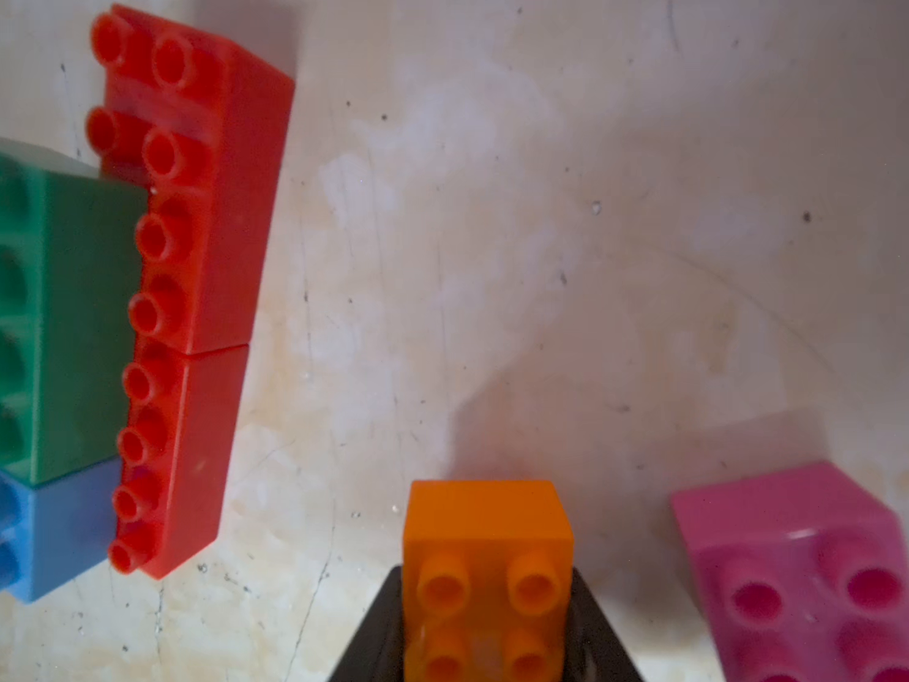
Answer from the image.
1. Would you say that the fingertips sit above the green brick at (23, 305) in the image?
no
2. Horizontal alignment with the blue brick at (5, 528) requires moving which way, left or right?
left
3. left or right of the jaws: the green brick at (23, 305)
left
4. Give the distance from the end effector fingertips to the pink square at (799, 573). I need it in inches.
~2.5 in
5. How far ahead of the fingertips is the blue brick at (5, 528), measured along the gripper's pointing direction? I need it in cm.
~0.6 cm
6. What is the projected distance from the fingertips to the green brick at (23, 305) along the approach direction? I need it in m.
~0.016 m
